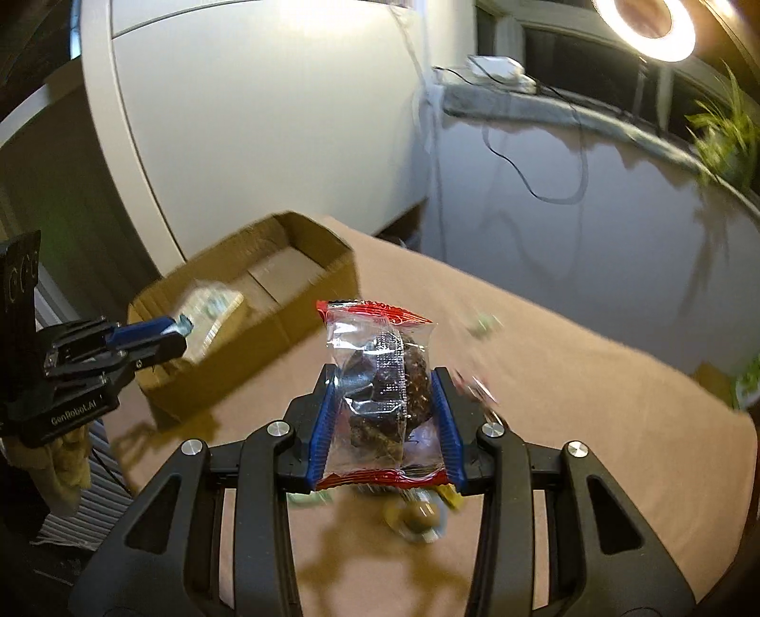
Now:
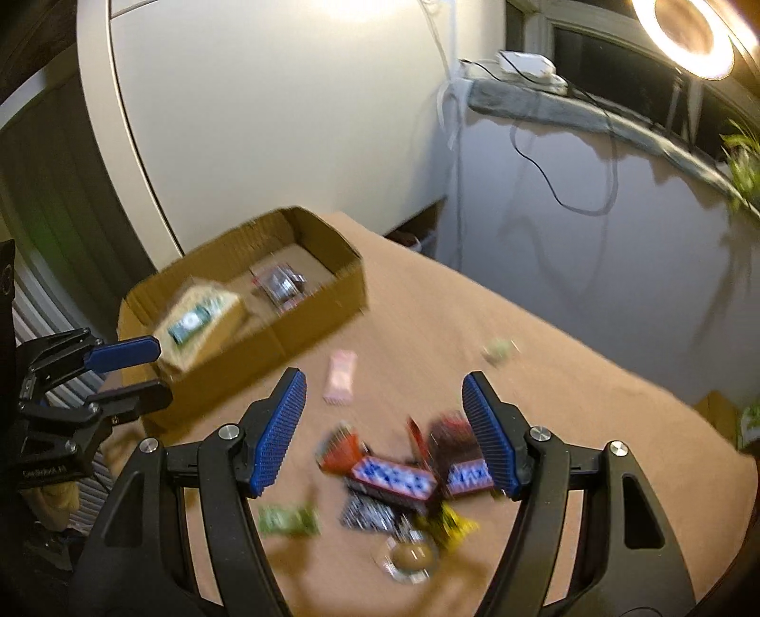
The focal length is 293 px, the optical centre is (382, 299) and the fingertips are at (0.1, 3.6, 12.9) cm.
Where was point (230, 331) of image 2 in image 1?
[236, 325]
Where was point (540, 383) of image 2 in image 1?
[523, 350]
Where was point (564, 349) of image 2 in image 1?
[546, 322]
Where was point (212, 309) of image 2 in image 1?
[217, 306]
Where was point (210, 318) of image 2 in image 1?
[217, 314]
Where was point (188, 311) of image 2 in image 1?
[195, 309]
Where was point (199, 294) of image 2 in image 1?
[205, 294]
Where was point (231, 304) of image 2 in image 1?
[235, 301]
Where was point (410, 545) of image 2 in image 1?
[418, 503]
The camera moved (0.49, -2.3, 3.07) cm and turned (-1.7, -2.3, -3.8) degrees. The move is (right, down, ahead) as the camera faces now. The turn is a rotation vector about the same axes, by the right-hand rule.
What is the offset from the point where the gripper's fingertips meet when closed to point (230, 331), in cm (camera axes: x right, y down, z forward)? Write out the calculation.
Same point in image 1: (236, 325)
Lens distortion: too large to triangulate
Depth ≈ 27.4 cm
Right of the camera ≈ -15.8 cm
Down from the camera ≈ 3.4 cm
From the fingertips = (right, down, depth) - fingertips = (-15.8, 3.4, 27.4) - (0.1, 3.6, 12.9) = (-15.9, -0.2, 14.5) cm
Would the fingertips close on that exact spot? no
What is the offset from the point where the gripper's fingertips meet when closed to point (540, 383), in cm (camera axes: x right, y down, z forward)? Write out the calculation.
Same point in image 1: (523, 350)
Lens distortion: too large to triangulate
Depth ≈ 22.9 cm
Right of the camera ≈ 14.3 cm
Down from the camera ≈ 7.6 cm
From the fingertips = (right, down, depth) - fingertips = (14.3, 7.6, 22.9) - (0.1, 3.6, 12.9) = (14.2, 4.0, 10.0) cm
Would the fingertips close on that exact spot? no
